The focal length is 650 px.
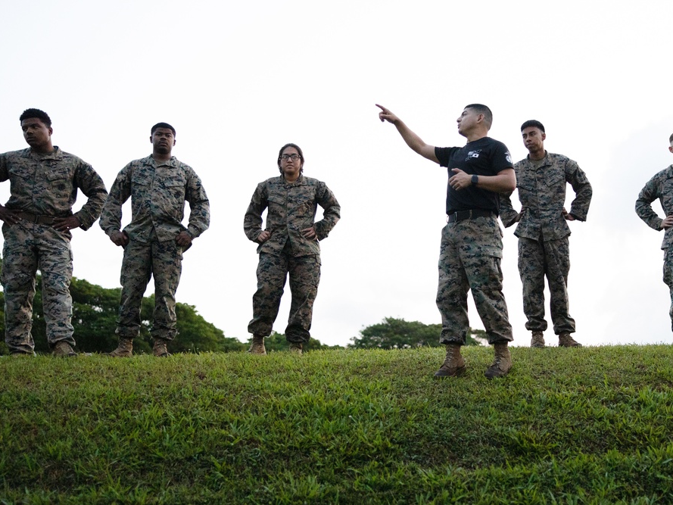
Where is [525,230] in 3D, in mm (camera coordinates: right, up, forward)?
(2559, 298, 8754)

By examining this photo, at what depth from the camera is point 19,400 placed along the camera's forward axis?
217 inches

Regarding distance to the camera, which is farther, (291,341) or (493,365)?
(291,341)

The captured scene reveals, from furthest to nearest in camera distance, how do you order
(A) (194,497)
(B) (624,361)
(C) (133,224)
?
1. (C) (133,224)
2. (B) (624,361)
3. (A) (194,497)

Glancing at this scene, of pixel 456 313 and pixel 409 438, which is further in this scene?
pixel 456 313

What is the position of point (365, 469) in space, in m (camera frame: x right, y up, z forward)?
(0.19, -1.42, 4.23)

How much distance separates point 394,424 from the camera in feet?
15.7

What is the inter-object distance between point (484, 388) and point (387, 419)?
106 centimetres

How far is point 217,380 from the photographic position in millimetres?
5938

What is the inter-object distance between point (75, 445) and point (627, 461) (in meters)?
3.80

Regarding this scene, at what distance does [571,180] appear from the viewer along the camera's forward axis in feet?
29.4

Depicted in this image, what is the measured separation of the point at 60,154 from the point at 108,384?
3.54 meters

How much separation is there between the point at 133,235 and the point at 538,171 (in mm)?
5402

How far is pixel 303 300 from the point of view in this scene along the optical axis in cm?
812

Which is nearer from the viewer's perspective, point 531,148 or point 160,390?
point 160,390

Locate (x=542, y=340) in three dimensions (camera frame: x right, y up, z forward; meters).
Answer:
(2.77, -1.18, 8.68)

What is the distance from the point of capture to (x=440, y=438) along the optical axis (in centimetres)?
463

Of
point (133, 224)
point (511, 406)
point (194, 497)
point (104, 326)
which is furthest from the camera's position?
point (104, 326)

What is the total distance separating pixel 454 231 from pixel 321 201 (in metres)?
3.02

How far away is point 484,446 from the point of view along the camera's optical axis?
4.53 metres

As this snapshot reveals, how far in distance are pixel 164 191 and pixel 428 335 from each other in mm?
27686

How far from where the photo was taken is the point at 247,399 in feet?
17.7

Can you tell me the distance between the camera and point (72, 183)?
810 cm
